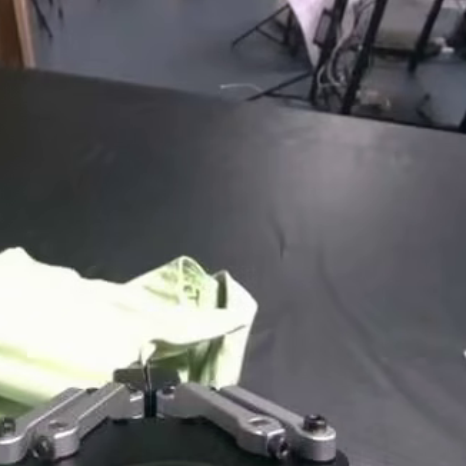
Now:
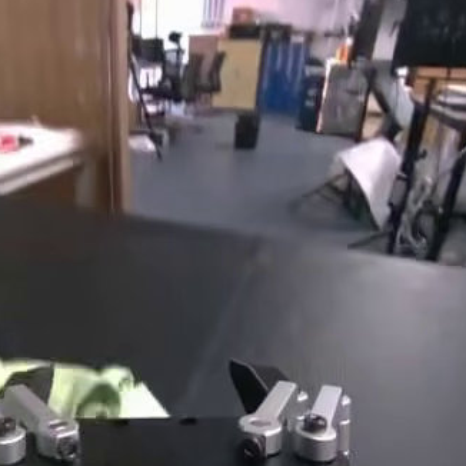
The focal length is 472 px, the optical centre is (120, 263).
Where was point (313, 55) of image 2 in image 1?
out of view
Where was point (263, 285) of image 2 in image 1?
[83, 122]
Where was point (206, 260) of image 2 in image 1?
[43, 103]
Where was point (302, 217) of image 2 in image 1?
[240, 58]
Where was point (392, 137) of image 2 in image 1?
out of view
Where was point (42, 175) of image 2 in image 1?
out of view
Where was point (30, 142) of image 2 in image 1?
out of view
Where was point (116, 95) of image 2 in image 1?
out of view
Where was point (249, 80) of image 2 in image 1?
out of view
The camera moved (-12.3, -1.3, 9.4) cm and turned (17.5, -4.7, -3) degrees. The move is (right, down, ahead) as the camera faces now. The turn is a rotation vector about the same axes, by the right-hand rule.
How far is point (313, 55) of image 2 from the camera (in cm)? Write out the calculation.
In image 1: out of view, so can't triangulate
Estimated depth ≈ 658.5 cm
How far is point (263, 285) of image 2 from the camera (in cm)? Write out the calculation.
In image 1: (83, 122)
Lens distortion: small
Corrected for the turn = (83, 122) rotated by (-17.5, 4.7, 3) degrees = (126, 270)
Disparity in x = 126 − 263 = -137 px
Pixels from centre = 126 − 120 = 6 px
Depth = (focal length × move right − pixels from centre × move ahead) ÷ disparity = (472 × (-12.3) − 6 × 9.4) ÷ (-137) = (-5805.6 − 56.4) ÷ (-137) = -5862 ÷ (-137) = 42.8 cm
